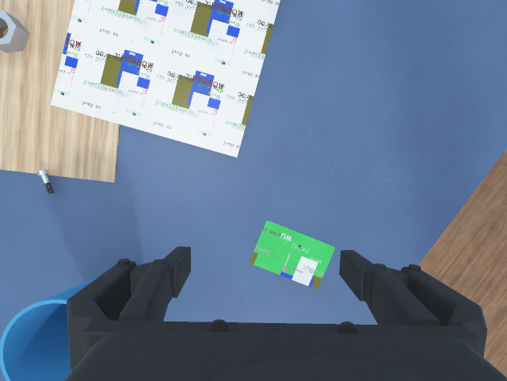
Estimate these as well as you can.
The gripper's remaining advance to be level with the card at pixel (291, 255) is 15.5 centimeters.
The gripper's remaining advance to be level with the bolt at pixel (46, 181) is 15.0 centimeters.
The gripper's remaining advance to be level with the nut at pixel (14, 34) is 15.0 centimeters.
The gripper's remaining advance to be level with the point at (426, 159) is 16.3 centimeters.
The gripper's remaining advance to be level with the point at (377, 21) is 17.1 centimeters.
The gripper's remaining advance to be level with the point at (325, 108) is 16.6 centimeters.
